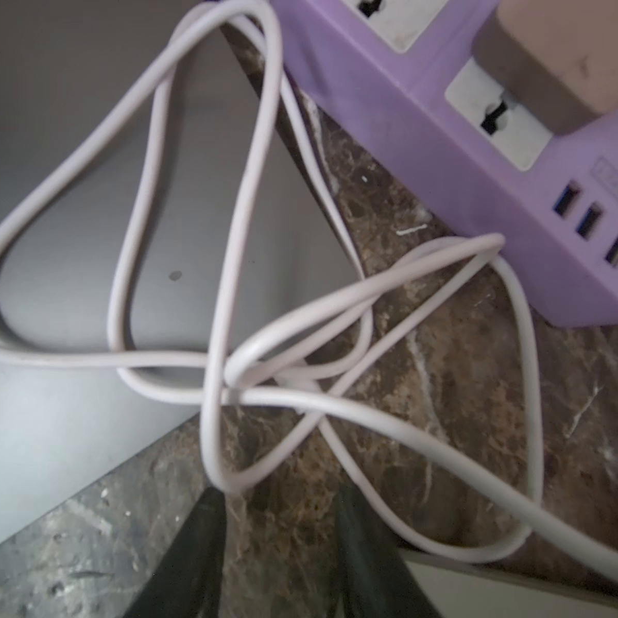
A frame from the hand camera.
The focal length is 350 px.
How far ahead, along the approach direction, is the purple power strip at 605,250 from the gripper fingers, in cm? 4.0cm.
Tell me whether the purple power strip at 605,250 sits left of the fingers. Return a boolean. False
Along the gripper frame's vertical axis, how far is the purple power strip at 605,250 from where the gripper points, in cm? Up by 5.5cm.
